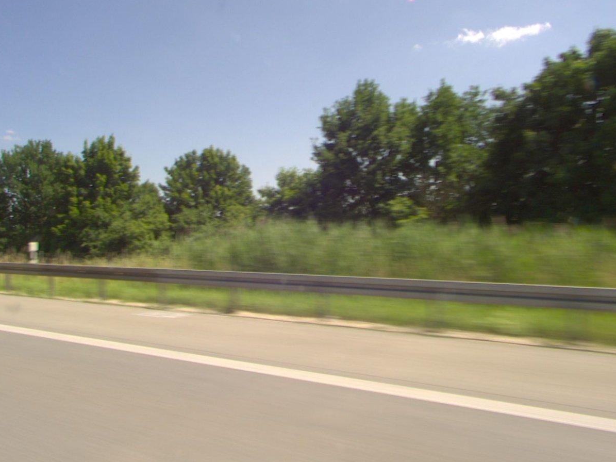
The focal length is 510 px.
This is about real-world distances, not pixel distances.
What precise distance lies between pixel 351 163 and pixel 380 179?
225cm

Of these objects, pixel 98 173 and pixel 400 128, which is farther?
pixel 98 173

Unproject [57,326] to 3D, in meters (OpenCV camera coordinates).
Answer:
(-4.20, 1.54, 8.16)

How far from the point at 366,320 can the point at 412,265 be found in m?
3.53

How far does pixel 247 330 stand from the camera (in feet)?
26.6

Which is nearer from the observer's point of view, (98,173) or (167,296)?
(167,296)

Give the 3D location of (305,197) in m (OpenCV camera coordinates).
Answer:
(-0.23, -2.49, 39.34)

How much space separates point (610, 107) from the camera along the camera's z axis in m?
24.4

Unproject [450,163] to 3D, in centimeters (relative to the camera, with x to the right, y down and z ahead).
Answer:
(906, -413, 3335)

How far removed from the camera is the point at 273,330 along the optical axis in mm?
8129

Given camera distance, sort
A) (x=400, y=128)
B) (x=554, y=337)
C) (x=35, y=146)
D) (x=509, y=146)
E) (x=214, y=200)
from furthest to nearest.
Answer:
(x=35, y=146) → (x=214, y=200) → (x=400, y=128) → (x=509, y=146) → (x=554, y=337)

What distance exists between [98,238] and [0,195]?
13758 mm

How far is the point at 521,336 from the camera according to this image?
26.7 feet

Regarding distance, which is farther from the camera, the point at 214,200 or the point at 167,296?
the point at 214,200

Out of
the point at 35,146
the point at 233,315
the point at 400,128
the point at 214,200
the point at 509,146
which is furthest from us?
the point at 35,146

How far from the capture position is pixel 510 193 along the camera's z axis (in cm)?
2948

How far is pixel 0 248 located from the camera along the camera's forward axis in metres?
42.3

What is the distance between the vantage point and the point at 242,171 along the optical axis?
147 ft

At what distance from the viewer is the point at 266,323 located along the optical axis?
29.1 ft

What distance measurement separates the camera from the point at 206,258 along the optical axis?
14576 mm

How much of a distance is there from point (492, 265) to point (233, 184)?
32.7 metres

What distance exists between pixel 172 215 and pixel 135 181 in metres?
7.06

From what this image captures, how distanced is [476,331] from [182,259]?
9850 millimetres
